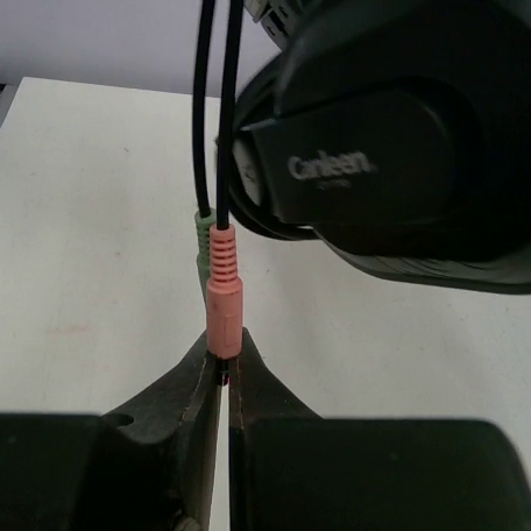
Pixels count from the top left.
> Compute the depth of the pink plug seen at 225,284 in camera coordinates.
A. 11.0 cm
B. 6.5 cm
A.
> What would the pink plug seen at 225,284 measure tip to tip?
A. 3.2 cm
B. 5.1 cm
A.
